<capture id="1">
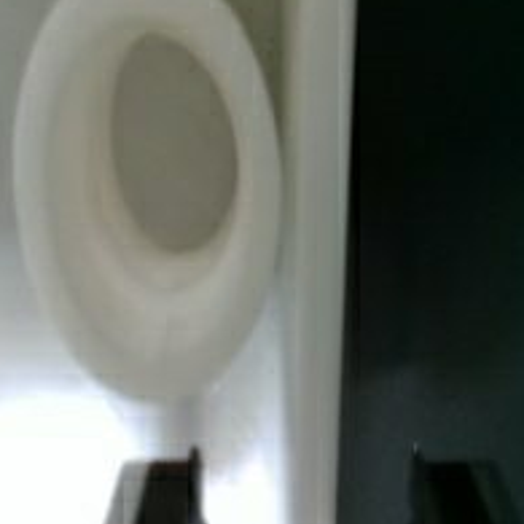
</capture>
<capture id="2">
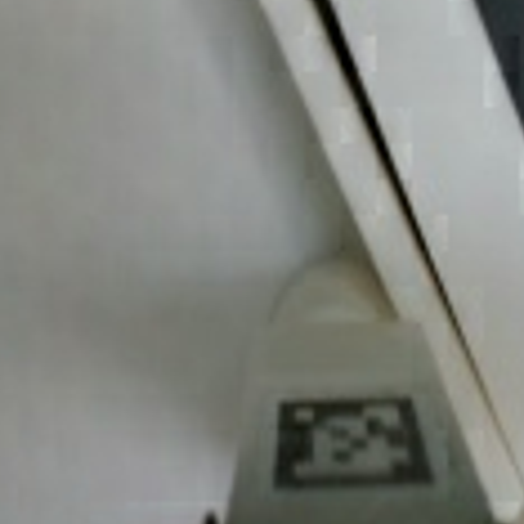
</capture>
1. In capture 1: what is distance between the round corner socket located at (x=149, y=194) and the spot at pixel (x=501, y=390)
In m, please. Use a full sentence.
The spot at pixel (x=501, y=390) lies at a distance from the round corner socket located at (x=149, y=194) of about 0.084 meters.
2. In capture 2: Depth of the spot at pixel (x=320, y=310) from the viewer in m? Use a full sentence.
The depth of the spot at pixel (x=320, y=310) is 0.117 meters.
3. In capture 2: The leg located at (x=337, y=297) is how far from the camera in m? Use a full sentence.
The camera is separated from the leg located at (x=337, y=297) by 0.120 meters.
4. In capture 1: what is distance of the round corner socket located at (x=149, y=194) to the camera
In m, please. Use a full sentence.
The camera sees the round corner socket located at (x=149, y=194) at a depth of 0.080 meters.
